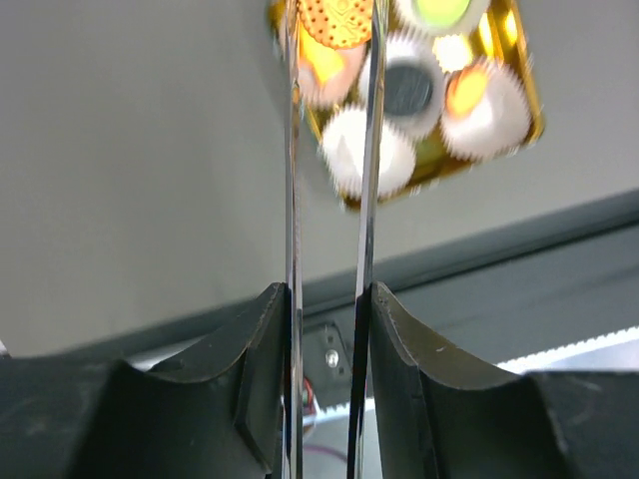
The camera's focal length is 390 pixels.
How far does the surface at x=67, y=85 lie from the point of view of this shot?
32.8cm
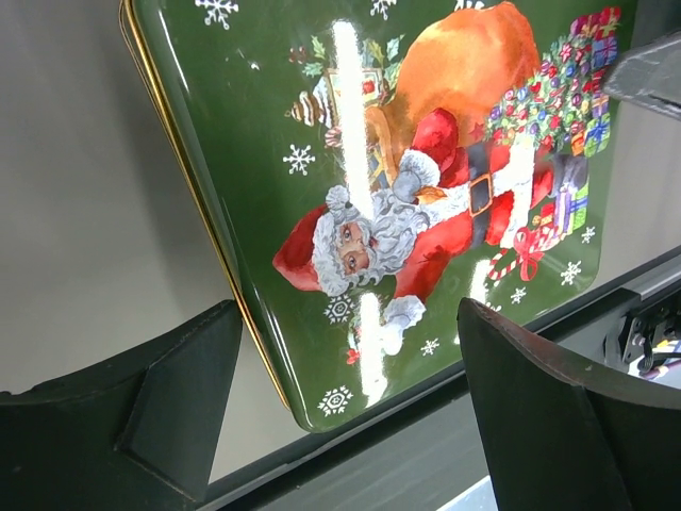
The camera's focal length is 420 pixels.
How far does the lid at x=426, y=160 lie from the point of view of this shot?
16.5cm
